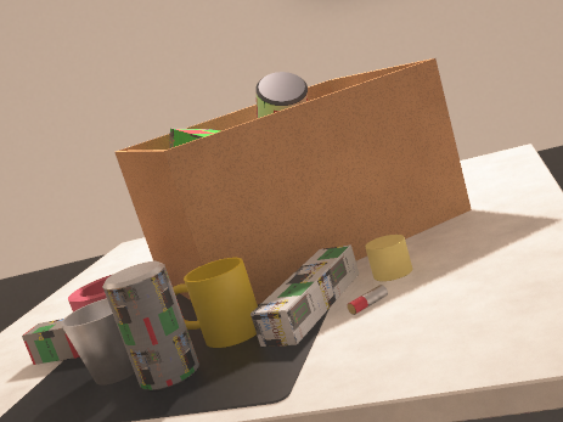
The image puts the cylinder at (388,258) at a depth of 82.1 cm.
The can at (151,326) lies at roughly 68.6 cm from the camera.
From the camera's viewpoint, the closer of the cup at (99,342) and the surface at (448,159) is the cup at (99,342).
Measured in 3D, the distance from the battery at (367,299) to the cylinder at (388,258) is 7.8 cm.
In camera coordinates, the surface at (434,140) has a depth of 96.8 cm.
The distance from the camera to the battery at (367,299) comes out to 76.3 cm.
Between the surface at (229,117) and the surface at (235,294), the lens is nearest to the surface at (235,294).
